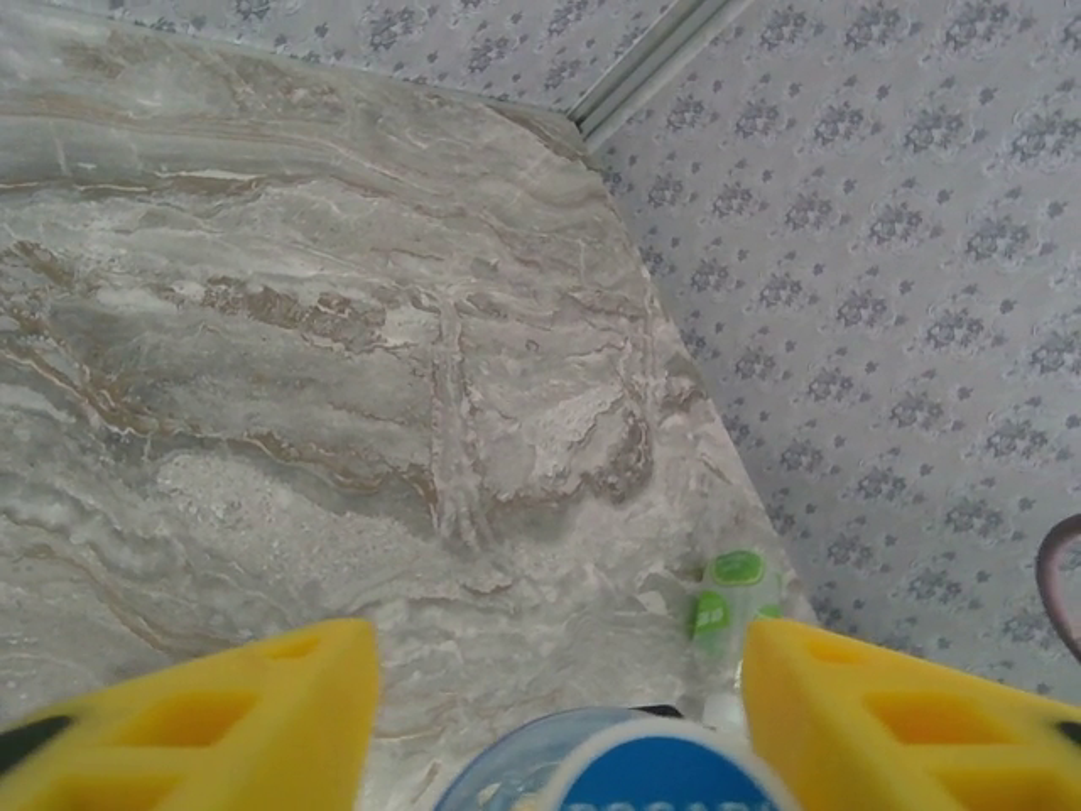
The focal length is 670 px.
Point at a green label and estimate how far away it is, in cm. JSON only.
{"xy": [737, 566], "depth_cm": 55.3}
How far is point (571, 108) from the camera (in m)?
0.802
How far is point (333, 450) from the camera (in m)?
0.408
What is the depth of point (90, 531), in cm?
30.9
